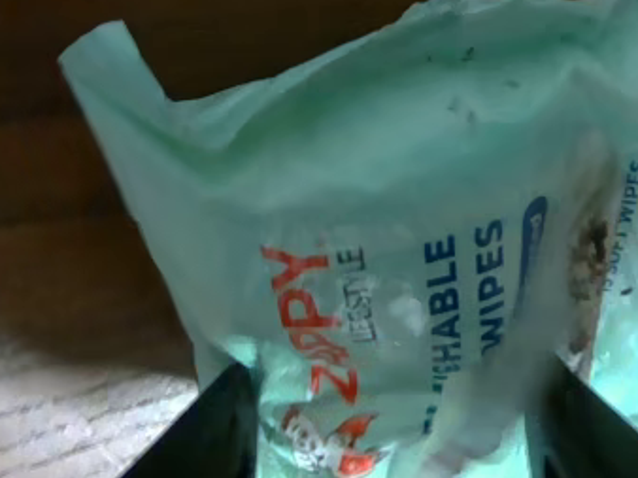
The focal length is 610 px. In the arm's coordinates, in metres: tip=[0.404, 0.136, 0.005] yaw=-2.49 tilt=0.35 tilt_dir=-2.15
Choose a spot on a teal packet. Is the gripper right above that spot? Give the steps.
Teal packet: at (419, 208)
Spot straight below the gripper: (372, 413)
Error right in the image ≈ 0.005 m
Error up in the image ≈ 0.035 m
Image right, in the arm's axes = (cos(yaw), sin(yaw)) = (cos(-2.49), sin(-2.49)) = (-0.795, -0.606)
Image up, in the arm's axes = (-sin(yaw), cos(yaw)) = (0.606, -0.795)
Move = error right * image right + error up * image up = 0.005 * (-0.795, -0.606) + 0.035 * (0.606, -0.795) = (0.017, -0.031) m
Target = tip + move = (0.404, 0.136) + (0.017, -0.031) = (0.421, 0.105) m
Distance to move = sqrt(0.017^2 + (-0.031)^2) = 0.035 m
Lined up (within 0.02 m)? 0.035 >= 0.02, so no
